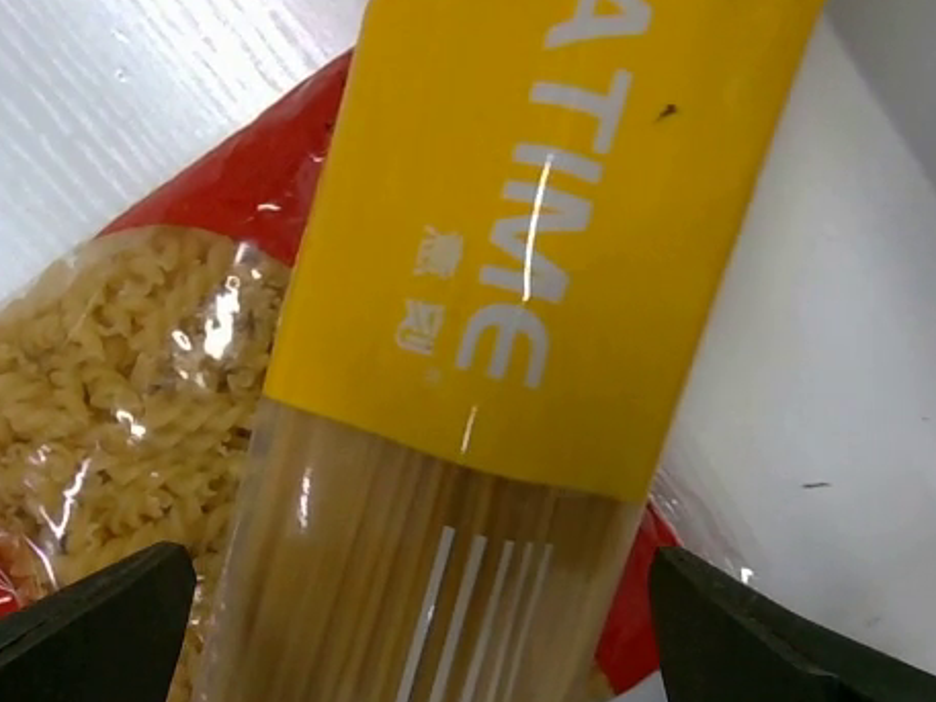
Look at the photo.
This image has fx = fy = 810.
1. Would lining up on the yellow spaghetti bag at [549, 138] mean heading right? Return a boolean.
true
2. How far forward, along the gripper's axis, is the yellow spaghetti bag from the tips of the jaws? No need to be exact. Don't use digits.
thirty-eight millimetres
